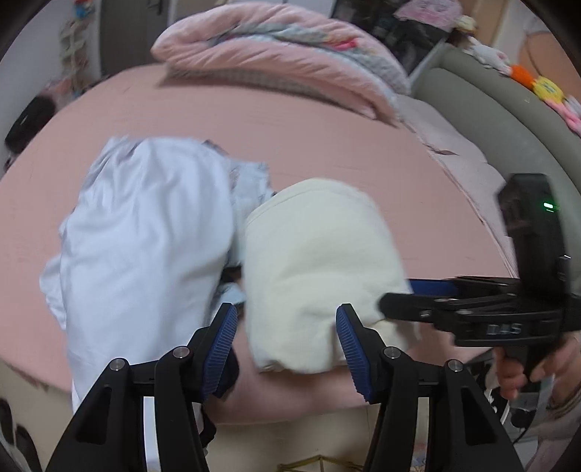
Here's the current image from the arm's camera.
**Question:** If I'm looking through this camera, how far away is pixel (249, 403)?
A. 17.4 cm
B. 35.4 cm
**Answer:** A

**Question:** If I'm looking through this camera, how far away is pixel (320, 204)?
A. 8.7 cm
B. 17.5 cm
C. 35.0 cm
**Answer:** B

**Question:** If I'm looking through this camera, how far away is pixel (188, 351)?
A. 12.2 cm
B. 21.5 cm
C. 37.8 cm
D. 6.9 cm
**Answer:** D

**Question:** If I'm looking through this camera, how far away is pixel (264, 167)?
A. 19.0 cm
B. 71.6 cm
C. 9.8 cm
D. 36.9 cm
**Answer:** D

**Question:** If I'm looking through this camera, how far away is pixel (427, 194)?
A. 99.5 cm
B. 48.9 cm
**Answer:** B

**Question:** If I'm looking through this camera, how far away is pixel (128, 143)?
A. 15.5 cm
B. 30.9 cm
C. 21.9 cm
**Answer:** C

